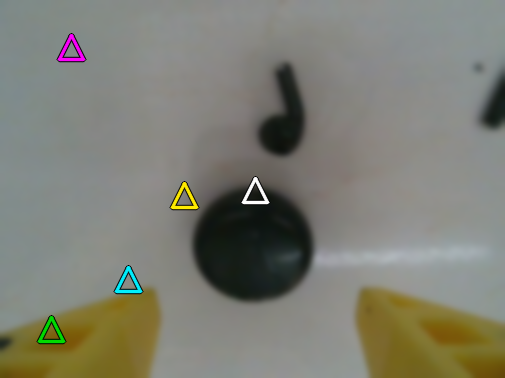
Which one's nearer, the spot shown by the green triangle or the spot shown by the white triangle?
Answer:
The spot shown by the green triangle, it seems.
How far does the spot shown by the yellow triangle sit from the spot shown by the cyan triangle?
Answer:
My estimate is 2.2 in.
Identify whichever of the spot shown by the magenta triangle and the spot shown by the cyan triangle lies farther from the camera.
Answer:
The spot shown by the cyan triangle, I'd say.
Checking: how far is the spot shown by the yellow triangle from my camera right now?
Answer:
Estimated at 5.3 in.
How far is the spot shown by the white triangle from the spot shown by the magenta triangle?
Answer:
Looks like 3.5 in.
